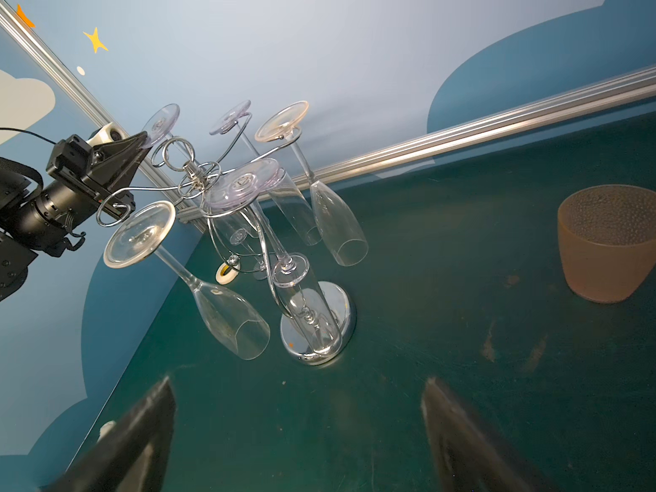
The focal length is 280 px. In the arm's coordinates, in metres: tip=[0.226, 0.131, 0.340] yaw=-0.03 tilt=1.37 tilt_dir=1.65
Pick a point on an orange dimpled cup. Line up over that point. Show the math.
Orange dimpled cup: pixel (616, 219)
Going straight down, the gripper lands: below the picture
Error right in the picture ≈ 0.261 m
Error up in the picture ≈ 0.191 m
Picture right, in the arm's axes = (cos(yaw), sin(yaw)) = (cos(-0.03), sin(-0.03)) = (1.000, -0.030)
Picture up, in the arm's axes = (-sin(yaw), cos(yaw)) = (0.030, 1.000)
Move = error right · picture right + error up · picture up = 0.261 · (1.000, -0.030) + 0.191 · (0.030, 1.000) = (0.267, 0.183) m
Target = tip + move = (0.226, 0.131) + (0.267, 0.183) = (0.493, 0.314) m
Distance to move = √(0.267² + 0.183²) = 0.324 m
Lined up before the move (within 0.02 m)? 0.324 ≥ 0.02, so no
